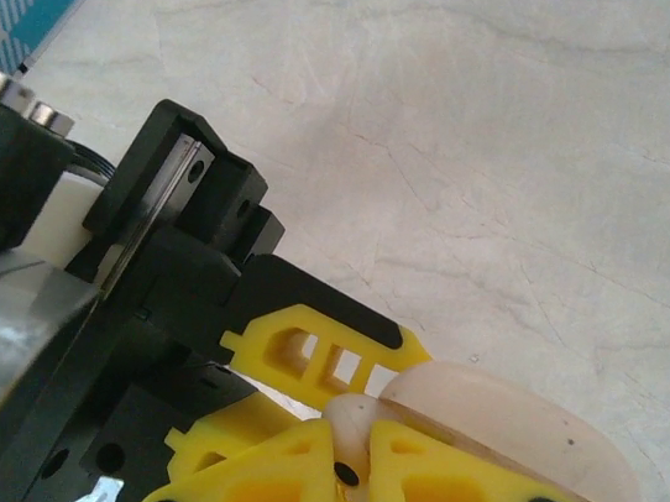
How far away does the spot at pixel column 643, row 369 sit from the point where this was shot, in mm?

It's roughly 282 mm from the lens.

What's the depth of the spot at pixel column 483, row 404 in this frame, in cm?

Looks like 9.9 cm.

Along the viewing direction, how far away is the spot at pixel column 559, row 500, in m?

It's about 0.061 m away.

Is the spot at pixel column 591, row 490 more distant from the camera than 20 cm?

No.

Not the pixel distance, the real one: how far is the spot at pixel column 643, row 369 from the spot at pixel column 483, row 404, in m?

Approximately 0.242 m.

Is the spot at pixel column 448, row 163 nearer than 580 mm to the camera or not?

Yes.

